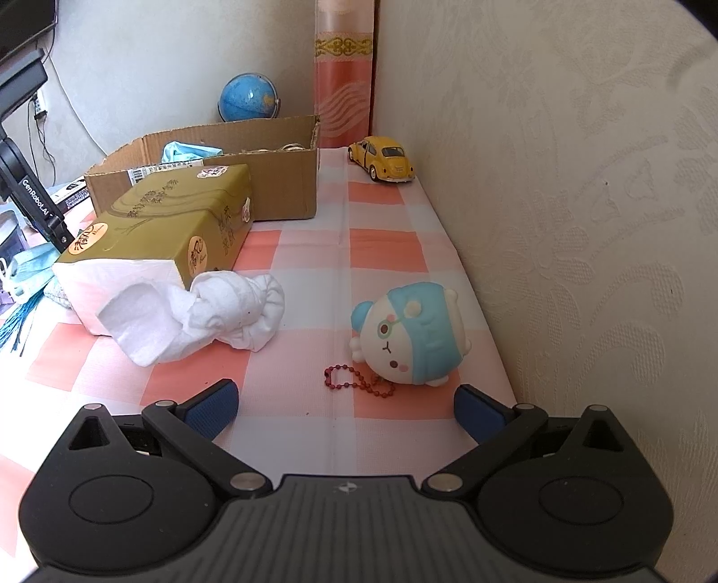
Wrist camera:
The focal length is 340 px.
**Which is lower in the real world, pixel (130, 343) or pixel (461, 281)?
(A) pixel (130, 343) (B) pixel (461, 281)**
B

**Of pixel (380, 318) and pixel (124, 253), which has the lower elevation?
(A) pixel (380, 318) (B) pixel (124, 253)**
A

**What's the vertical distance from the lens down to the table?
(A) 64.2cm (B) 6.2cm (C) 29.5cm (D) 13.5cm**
D

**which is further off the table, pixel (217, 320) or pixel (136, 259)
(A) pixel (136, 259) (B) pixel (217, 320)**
A

